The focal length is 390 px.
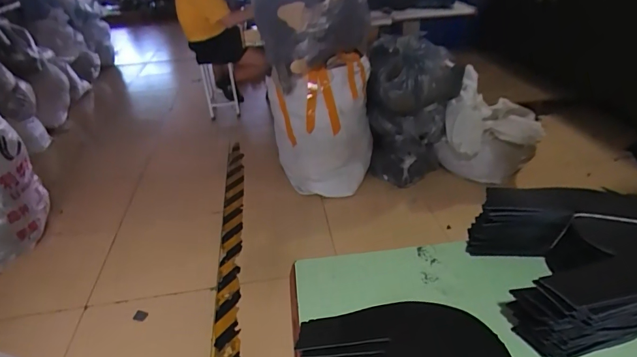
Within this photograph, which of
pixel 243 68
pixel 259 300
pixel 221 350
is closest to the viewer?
pixel 221 350

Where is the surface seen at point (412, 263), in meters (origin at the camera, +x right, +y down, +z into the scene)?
(0.148, 0.134, 0.618)

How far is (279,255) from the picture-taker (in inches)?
68.81

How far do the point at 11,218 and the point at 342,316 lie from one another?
1653 millimetres

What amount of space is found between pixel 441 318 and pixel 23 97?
2.664m

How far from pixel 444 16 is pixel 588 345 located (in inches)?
84.62

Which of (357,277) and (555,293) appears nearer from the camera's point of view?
(555,293)

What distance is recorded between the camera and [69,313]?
1.510 m

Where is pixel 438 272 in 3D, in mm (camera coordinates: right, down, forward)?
(185, 145, 604)

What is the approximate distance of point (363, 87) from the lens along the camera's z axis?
180.2cm

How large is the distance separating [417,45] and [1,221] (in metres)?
1.935

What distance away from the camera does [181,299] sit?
58.81 inches

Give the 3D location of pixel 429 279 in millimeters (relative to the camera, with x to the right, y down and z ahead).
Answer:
(166, 151, 590)

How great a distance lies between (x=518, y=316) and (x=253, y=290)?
1199 millimetres

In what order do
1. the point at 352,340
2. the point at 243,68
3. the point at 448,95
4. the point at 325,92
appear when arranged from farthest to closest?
the point at 243,68, the point at 448,95, the point at 325,92, the point at 352,340

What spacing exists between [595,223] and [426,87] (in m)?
1.393

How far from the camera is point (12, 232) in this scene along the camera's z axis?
1.617 m

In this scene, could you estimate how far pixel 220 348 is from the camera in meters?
1.352

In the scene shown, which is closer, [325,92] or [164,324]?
[164,324]

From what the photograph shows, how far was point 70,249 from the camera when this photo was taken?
1868 millimetres

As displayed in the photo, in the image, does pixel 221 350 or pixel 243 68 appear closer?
pixel 221 350

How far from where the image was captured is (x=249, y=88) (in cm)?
280.3

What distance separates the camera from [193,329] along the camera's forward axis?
4.715 feet
